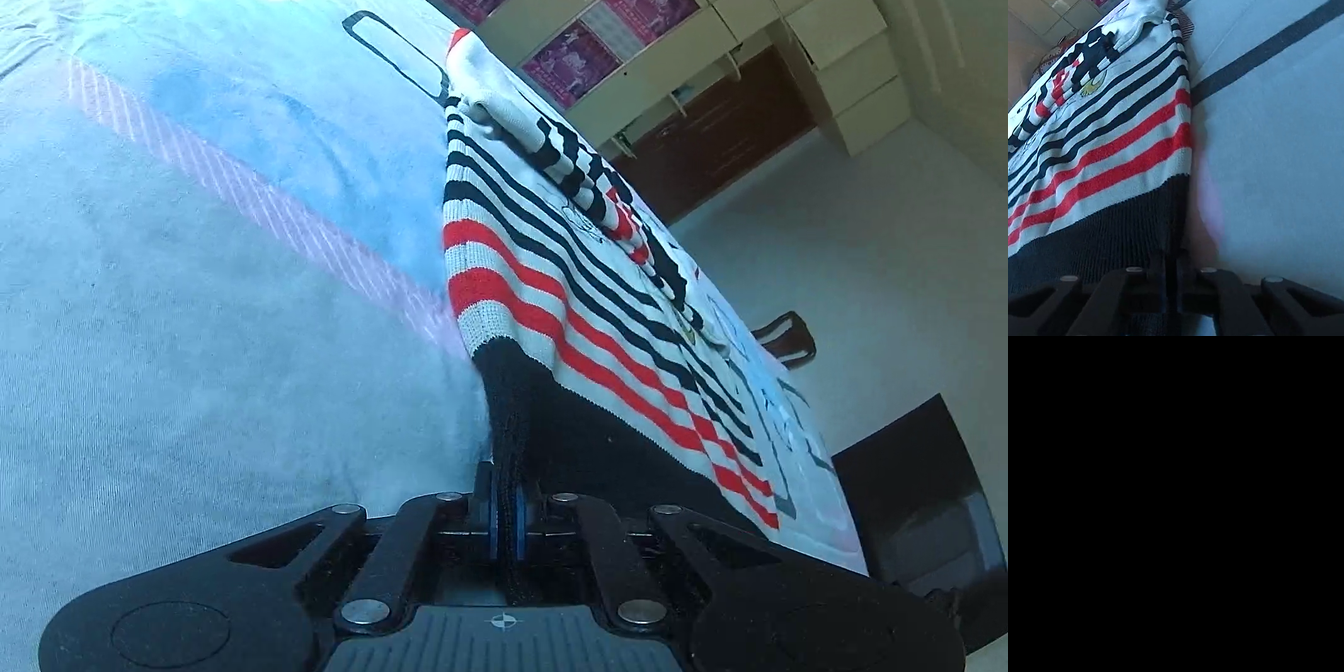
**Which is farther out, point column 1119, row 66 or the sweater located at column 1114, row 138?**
Point column 1119, row 66.

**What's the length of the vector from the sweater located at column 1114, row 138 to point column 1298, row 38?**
16.5 cm.

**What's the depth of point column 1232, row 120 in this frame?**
18.2 cm.

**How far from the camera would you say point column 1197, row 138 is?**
19.2 cm.

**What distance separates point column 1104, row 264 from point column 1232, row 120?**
11.7 cm.

